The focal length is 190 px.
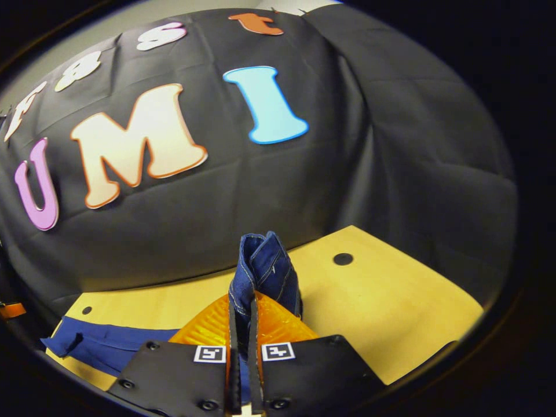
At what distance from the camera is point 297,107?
481mm

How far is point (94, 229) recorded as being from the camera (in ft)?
1.05

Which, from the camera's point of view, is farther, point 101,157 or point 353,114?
point 353,114

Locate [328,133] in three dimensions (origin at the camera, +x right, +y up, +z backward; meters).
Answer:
(0.172, 0.268, -0.536)

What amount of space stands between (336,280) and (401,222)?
1.830 feet

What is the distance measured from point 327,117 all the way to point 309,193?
29.3 cm

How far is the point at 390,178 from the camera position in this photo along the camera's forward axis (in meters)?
0.70

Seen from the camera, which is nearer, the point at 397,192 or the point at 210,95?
the point at 210,95

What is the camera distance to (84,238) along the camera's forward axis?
307 millimetres

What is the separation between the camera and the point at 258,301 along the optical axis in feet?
0.38

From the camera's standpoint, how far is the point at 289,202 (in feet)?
1.73

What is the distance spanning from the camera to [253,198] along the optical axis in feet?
1.58

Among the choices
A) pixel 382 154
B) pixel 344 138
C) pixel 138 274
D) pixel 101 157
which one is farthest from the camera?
pixel 382 154

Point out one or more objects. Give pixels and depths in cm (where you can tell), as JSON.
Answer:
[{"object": "jeans", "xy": [262, 272], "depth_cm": 15.0}, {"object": "worktop", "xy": [392, 313]}, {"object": "black cloth wall", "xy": [218, 214], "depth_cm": 45.3}]

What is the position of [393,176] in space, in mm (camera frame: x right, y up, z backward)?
(516, 155, -688)

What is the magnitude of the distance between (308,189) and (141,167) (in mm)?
465

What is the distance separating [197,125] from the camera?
0.39 m

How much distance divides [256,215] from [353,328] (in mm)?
391
